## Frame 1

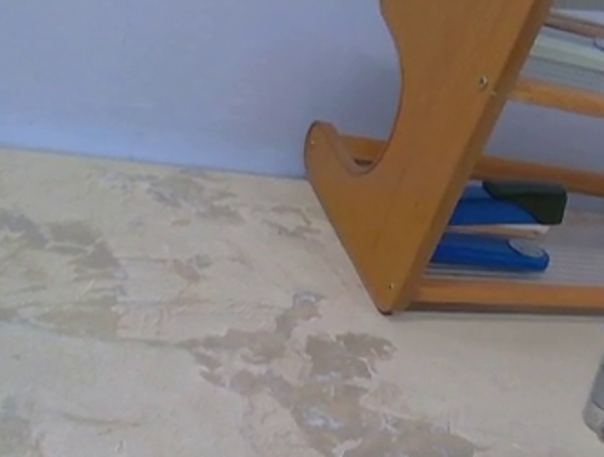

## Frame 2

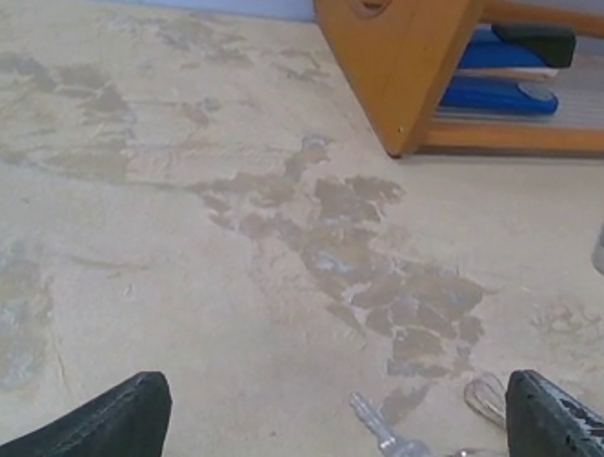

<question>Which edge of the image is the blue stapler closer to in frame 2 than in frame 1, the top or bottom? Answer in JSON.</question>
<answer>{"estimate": "top"}</answer>
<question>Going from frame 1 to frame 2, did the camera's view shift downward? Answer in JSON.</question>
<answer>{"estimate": "yes"}</answer>
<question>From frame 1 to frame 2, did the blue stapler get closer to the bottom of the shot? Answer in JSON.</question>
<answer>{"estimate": "no"}</answer>
